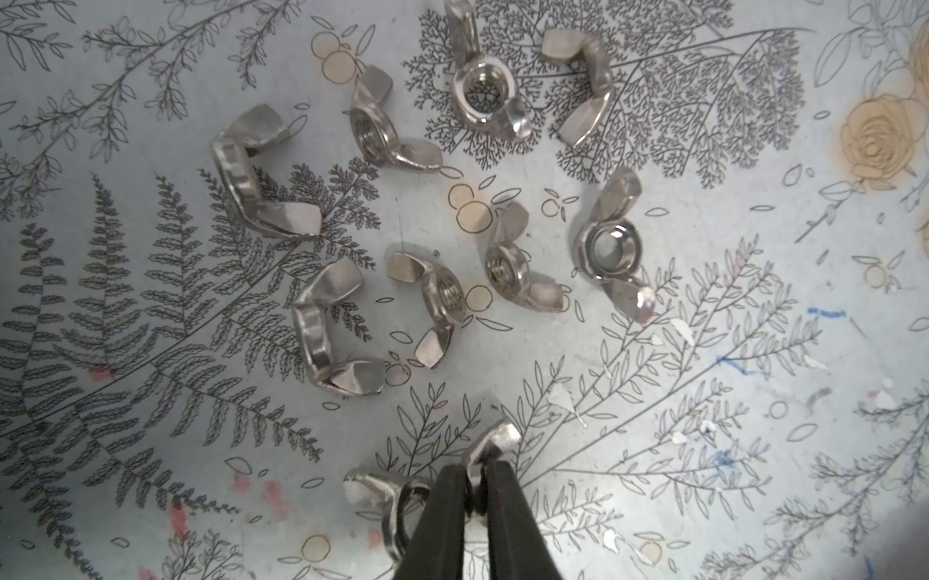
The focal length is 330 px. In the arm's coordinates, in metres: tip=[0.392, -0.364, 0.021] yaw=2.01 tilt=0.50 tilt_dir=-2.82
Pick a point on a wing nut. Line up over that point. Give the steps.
Wing nut: pixel (392, 497)
Spot straight below the gripper: (469, 476)
Error right in the picture ~ -0.022 m
Error up in the picture ~ -0.002 m
Picture right, in the arm's axes = (cos(yaw), sin(yaw)) = (cos(2.01), sin(2.01)) = (-0.425, 0.905)
Picture up, in the arm's axes = (-sin(yaw), cos(yaw)) = (-0.905, -0.425)
Move = error right * picture right + error up * picture up = -0.022 * (-0.425, 0.905) + (-0.002) * (-0.905, -0.425) = (0.011, -0.019) m
Goal = tip + move = (0.392, -0.364) + (0.011, -0.019) = (0.403, -0.383) m
Distance to move = sqrt(0.011**2 + (-0.019)**2) = 0.022 m
Lined up before moving (within 0.02 m)? 0.022 >= 0.02, so no
